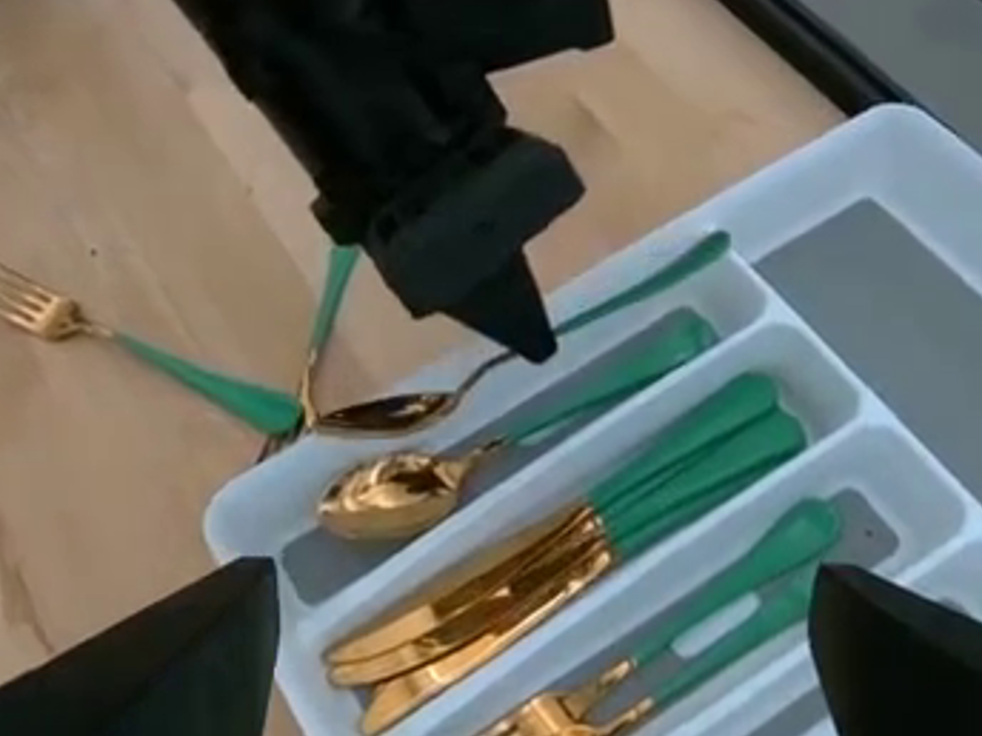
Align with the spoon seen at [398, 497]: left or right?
left

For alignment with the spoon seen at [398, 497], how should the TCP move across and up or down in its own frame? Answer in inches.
left: 1.5 inches, down: 4.2 inches

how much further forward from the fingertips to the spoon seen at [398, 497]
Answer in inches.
10.2 inches

